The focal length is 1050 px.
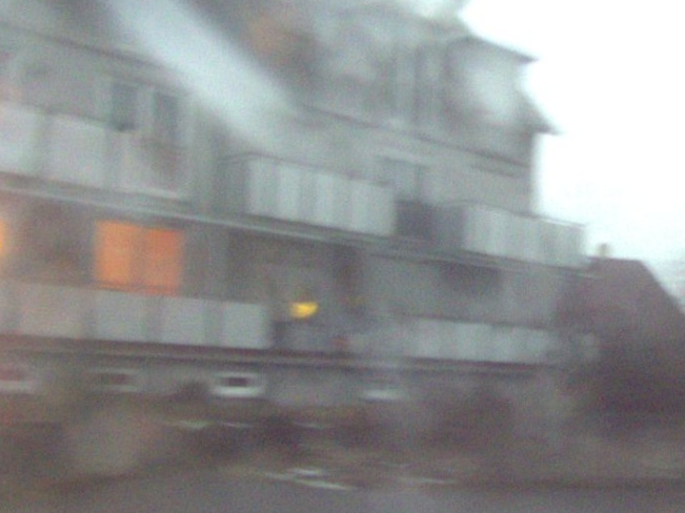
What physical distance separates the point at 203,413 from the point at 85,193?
4.51 m

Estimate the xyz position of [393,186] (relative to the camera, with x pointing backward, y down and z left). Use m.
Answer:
(-27.58, -1.74, -1.35)

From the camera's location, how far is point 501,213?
1089 inches

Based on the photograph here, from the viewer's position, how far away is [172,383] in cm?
2039

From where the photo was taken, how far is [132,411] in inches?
650

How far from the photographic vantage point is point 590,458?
37.7 feet

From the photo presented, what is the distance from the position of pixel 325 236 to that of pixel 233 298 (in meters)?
2.69

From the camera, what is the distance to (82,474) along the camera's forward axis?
51.7 feet

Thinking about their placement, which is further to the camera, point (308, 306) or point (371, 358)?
point (308, 306)

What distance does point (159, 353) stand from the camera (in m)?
20.2

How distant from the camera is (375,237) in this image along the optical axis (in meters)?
25.0

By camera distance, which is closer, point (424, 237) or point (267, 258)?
point (267, 258)

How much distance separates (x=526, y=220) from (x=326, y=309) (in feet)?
21.2

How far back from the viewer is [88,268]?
1927 cm

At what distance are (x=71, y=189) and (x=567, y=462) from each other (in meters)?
12.0

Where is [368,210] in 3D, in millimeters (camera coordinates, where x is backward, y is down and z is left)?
(-24849, -1008, -643)

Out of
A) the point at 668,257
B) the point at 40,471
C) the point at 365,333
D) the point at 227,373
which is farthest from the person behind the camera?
the point at 365,333

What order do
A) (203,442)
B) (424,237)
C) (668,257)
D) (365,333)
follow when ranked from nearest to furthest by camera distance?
(668,257)
(203,442)
(365,333)
(424,237)

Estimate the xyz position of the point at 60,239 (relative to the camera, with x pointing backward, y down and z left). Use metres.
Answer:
(-21.35, -0.28, 5.39)

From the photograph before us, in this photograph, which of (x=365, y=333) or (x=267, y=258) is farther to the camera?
(x=267, y=258)

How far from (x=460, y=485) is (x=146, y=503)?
4158mm

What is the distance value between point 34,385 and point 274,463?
4.80 m

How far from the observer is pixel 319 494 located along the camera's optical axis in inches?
501
